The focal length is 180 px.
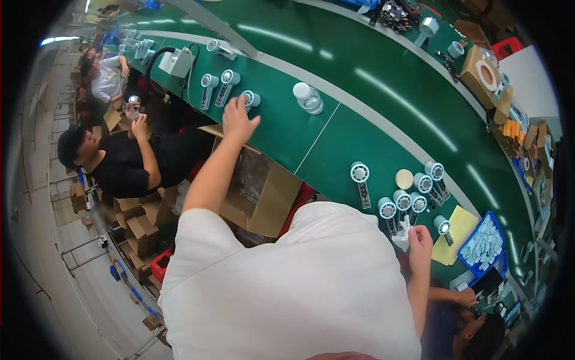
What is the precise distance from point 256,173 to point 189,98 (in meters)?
0.724

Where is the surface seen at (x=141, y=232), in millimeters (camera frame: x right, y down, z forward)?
(-2239, 758, 2090)

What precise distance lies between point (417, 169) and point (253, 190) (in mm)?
1044

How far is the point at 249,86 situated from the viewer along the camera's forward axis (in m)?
0.621

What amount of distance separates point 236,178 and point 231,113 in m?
0.898

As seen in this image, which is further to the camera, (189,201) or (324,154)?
(324,154)

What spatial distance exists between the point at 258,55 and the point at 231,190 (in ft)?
3.309

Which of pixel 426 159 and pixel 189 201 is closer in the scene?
pixel 189 201

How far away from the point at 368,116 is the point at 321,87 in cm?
18.7

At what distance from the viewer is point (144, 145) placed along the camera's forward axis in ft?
2.573

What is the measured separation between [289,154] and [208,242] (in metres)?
0.455

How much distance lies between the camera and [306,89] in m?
0.387

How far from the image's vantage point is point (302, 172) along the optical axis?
0.639m

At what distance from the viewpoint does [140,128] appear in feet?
2.481

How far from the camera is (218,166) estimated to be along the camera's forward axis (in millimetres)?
409

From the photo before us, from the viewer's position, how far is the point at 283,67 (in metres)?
0.580

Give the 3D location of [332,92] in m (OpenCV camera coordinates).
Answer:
(0.155, -0.306, 0.555)

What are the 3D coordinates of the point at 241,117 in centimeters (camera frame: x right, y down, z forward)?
(-13.1, -19.1, 49.6)

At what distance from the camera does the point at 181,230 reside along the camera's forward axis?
0.284 m

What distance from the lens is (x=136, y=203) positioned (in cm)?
174.9
